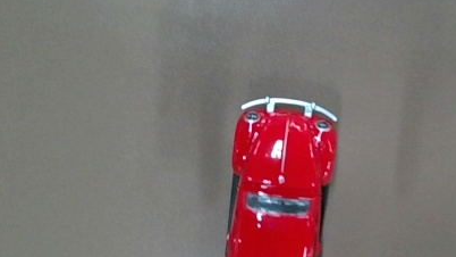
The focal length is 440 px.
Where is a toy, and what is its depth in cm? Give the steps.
Position in the image: (284, 144)
Opposite edges: (229, 217), (321, 227)
Size in pixels = sqrt((321 - 229)^2 + (227 - 217)^2) = 93 px
Real size ≈ 4.0 cm
Depth = focal length * real size / size in pixels = 440 * 4.0 / 93 = 18.9 cm
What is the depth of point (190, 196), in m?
0.211
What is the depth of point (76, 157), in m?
0.207
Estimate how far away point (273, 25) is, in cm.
20.1
